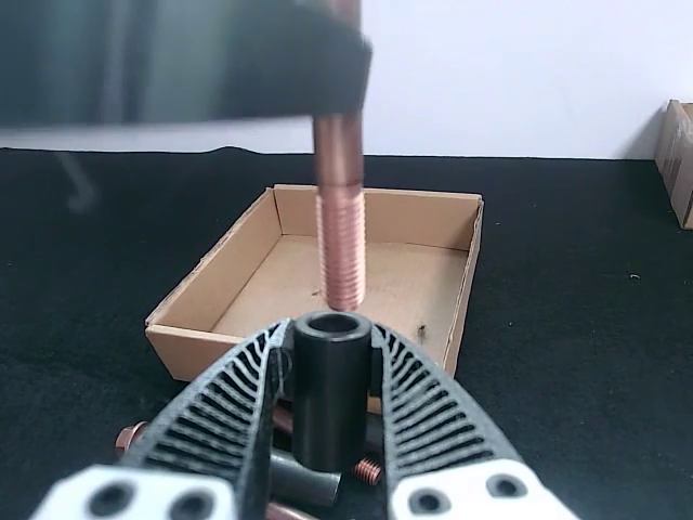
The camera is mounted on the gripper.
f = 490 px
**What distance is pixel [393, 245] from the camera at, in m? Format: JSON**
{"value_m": 0.373}

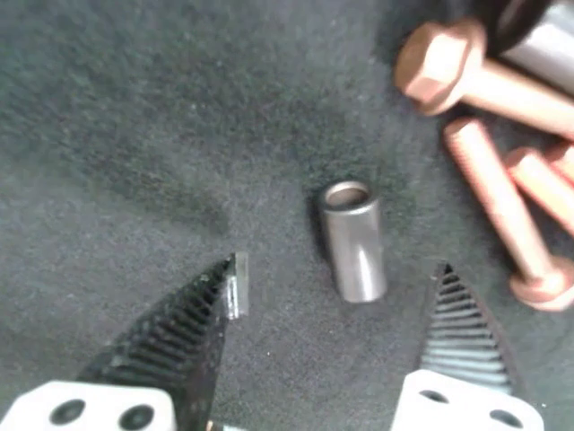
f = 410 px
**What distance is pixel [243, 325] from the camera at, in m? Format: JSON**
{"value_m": 0.175}

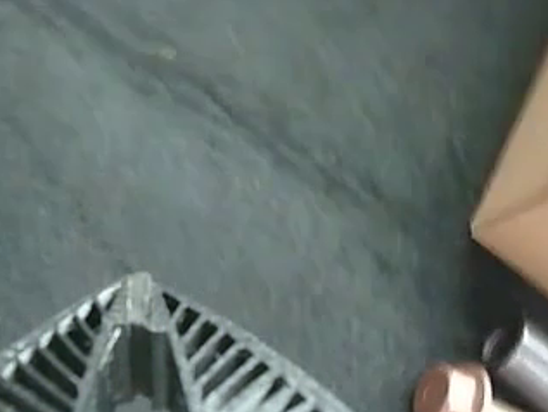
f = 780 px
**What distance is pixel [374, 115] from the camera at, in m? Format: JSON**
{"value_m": 0.222}

